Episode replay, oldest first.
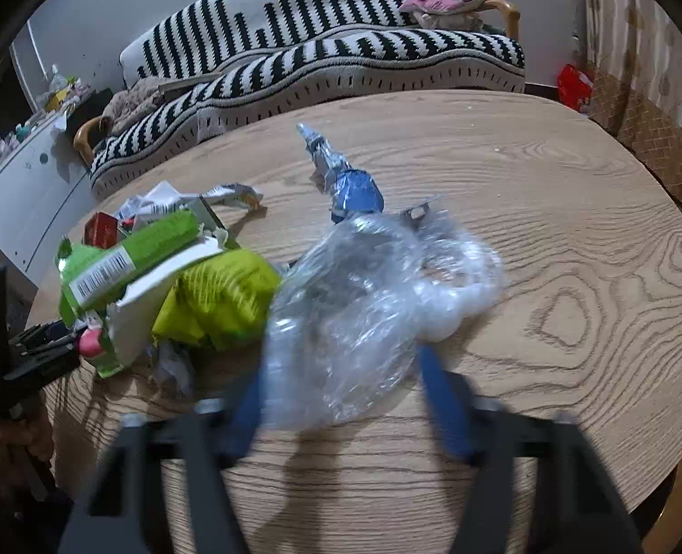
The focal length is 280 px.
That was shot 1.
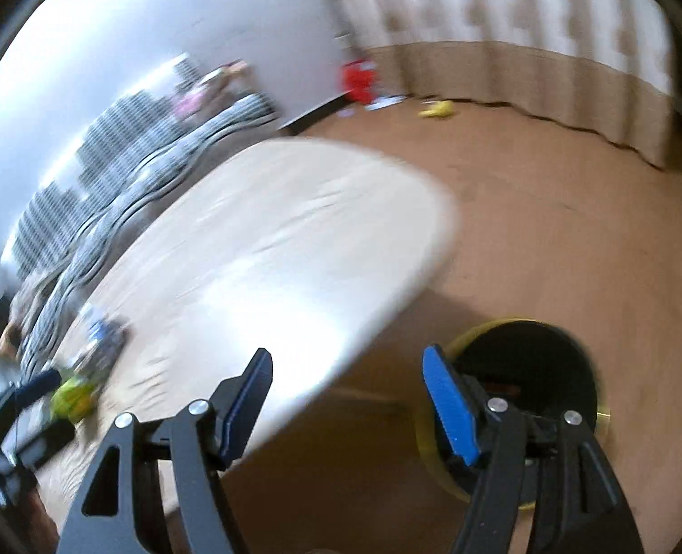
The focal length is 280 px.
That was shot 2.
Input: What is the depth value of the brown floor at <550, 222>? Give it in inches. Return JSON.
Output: {"value_in": 25.6}
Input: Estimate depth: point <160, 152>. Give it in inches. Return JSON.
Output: {"value_in": 40.4}
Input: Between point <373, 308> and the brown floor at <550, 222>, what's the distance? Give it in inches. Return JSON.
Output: {"value_in": 31.4}
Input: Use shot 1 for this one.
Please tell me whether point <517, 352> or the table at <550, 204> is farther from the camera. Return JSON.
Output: {"value": "table at <550, 204>"}
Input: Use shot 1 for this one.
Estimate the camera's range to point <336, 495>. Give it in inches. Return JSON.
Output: {"value_in": 4.1}
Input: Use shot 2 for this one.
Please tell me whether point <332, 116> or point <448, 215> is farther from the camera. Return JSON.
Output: {"value": "point <332, 116>"}
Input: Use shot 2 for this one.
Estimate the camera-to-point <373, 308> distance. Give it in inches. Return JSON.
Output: {"value_in": 6.9}
